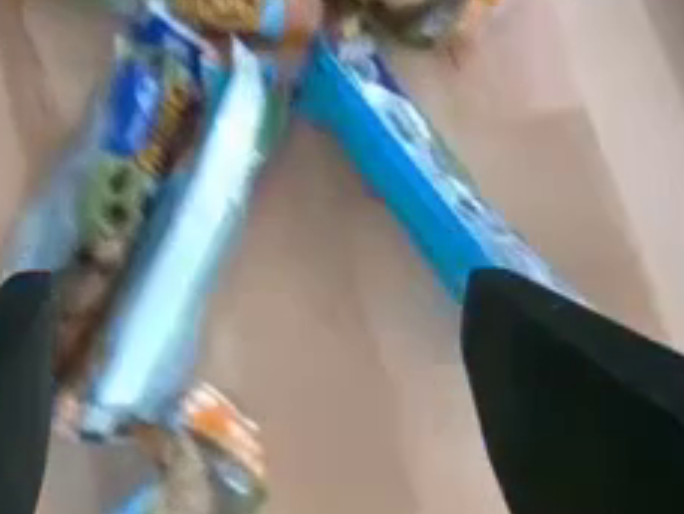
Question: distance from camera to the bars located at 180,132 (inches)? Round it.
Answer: 12in.

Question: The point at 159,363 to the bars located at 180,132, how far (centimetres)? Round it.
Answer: 7cm.

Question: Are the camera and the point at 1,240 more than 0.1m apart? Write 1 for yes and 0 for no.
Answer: 1

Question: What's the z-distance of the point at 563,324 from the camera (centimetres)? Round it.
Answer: 10cm.

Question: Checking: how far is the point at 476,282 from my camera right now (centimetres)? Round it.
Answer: 11cm.

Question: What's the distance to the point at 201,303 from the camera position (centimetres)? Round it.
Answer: 29cm.

